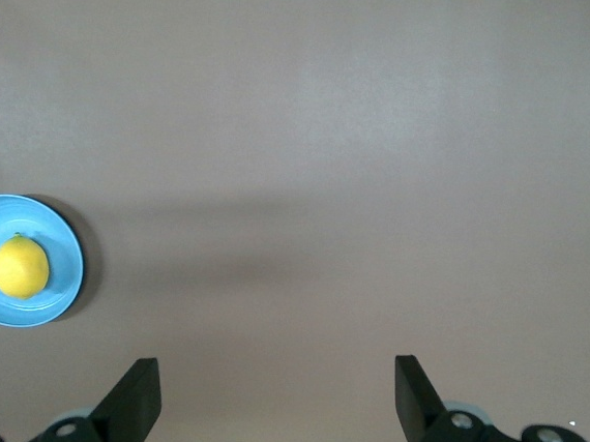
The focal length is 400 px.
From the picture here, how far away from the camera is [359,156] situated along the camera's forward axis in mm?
568

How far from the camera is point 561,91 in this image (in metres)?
0.55

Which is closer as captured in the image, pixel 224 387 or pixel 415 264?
pixel 415 264

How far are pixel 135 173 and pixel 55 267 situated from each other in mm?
184

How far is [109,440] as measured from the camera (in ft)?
0.37

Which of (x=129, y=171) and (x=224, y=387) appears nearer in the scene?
(x=129, y=171)

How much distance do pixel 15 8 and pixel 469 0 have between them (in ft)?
2.04

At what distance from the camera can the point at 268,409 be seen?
0.64 meters

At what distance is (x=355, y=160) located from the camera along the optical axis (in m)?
0.57

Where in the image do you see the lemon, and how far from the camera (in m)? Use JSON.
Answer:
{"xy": [20, 267], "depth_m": 0.549}

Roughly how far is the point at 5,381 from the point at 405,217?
2.208ft

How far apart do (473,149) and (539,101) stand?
11.2 cm

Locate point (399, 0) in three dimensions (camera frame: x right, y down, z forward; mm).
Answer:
(141, -299, 532)

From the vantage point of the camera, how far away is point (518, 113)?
55.2 cm

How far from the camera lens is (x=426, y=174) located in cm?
57.0

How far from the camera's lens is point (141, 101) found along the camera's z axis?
0.56 m

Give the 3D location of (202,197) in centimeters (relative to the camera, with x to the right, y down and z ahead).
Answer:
(-13.4, -3.5, 58.5)
